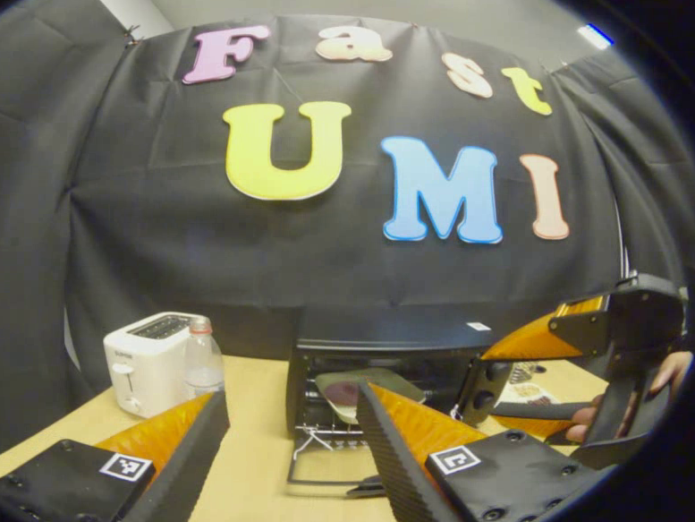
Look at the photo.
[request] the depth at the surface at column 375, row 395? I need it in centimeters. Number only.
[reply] 13.2
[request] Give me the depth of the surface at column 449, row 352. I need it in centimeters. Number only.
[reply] 36.9
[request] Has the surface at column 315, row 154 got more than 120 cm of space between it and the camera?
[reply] Nope
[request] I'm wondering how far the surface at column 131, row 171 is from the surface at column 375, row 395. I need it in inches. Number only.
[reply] 34.7
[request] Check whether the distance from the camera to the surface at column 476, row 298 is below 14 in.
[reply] Nope
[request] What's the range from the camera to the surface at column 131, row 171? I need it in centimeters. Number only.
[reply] 61.7
